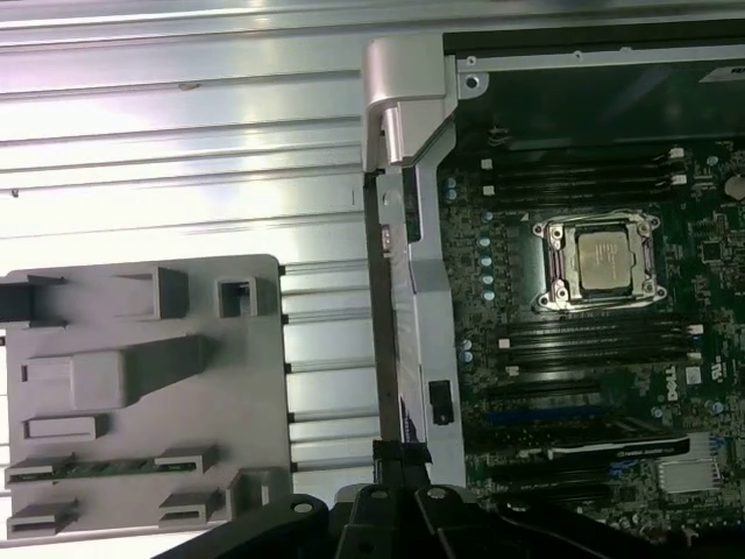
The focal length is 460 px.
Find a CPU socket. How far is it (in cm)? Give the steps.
Pixel: (598, 253)
Edges: (546, 265), (653, 257)
Span in the image = √((653 − 546)² + (265 − 257)²) = 107 px
True span ≈ 8.5 cm
Distance from the camera = focal length × true span ÷ span in the image = 460 × 8.5 ÷ 107 = 36.5 cm
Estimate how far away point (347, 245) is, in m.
0.38
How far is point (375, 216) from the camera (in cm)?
35.8
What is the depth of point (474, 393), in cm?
35.6
